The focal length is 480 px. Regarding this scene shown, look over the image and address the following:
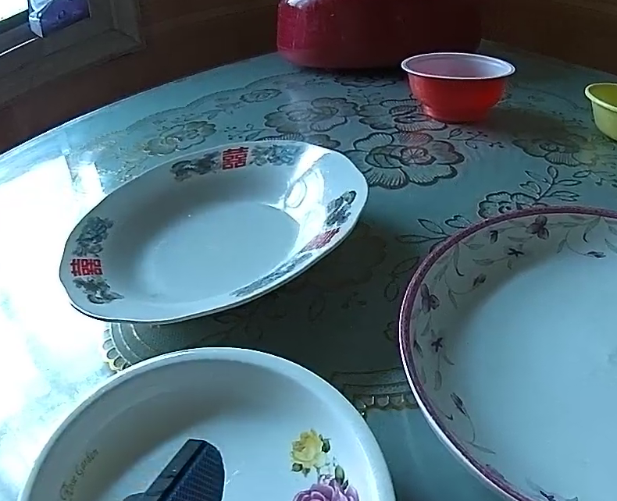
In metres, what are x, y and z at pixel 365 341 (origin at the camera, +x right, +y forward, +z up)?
(0.028, 0.237, -0.046)

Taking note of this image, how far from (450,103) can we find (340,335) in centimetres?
29.7

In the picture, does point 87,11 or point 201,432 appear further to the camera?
point 87,11

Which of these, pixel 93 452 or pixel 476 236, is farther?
pixel 476 236

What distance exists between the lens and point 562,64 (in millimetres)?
663

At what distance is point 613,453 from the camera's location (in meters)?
0.15

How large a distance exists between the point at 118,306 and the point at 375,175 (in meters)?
0.23

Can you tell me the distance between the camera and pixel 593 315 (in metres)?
0.21

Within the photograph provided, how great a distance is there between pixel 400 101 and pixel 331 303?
1.147ft

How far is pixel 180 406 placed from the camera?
0.20 metres

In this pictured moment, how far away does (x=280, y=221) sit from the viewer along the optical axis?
31.8cm

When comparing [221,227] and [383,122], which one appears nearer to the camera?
[221,227]

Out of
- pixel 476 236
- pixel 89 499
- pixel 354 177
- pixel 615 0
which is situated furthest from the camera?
pixel 615 0

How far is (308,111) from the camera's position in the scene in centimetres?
53.6

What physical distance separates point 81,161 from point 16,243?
6.53 inches

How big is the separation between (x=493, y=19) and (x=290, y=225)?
1.57 metres

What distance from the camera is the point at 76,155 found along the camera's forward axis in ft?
1.82

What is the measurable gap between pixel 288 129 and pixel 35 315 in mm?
308

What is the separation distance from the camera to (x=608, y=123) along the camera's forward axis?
15.34 inches

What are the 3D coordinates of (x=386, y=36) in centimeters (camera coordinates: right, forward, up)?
(9.2, 60.5, 29.5)

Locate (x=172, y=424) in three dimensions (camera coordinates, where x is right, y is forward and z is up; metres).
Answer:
(-0.063, 0.197, -0.074)

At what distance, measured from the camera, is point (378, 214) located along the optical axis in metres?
0.33

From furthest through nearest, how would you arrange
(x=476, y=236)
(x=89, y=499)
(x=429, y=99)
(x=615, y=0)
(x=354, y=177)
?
(x=615, y=0)
(x=429, y=99)
(x=354, y=177)
(x=476, y=236)
(x=89, y=499)
